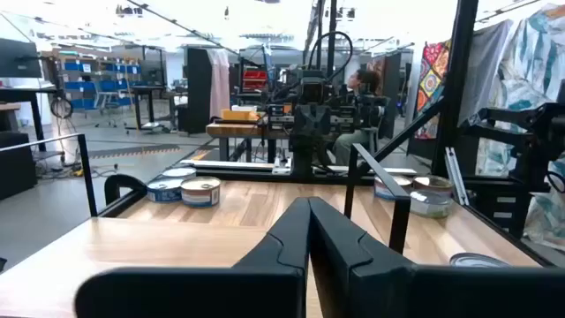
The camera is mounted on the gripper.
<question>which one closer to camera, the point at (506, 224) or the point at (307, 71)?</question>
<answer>the point at (307, 71)</answer>
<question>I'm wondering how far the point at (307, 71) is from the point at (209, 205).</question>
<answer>1.2 ft</answer>
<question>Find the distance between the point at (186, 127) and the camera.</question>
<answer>17.2 ft</answer>
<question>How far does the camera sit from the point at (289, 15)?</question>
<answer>14.9 ft</answer>
